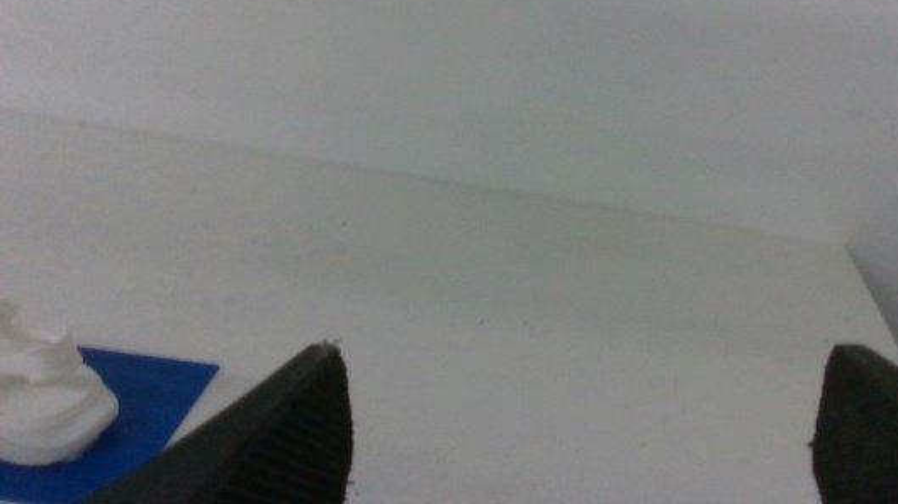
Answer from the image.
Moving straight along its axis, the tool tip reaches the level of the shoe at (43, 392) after 17.9 cm.
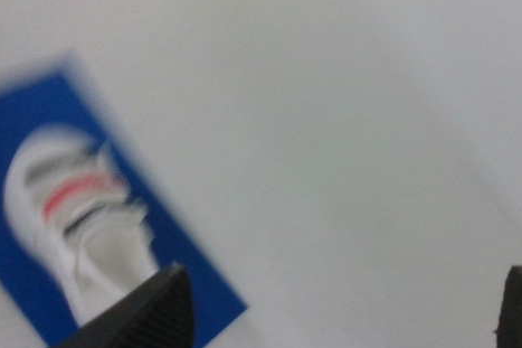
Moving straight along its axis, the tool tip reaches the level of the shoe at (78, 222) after 16.5 cm.
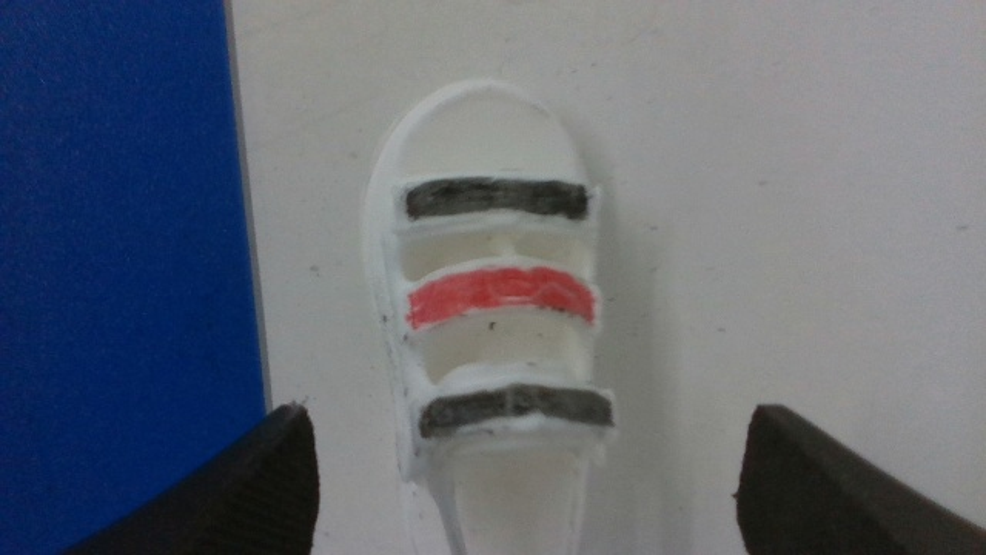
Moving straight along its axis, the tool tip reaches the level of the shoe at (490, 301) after 3.7 cm.
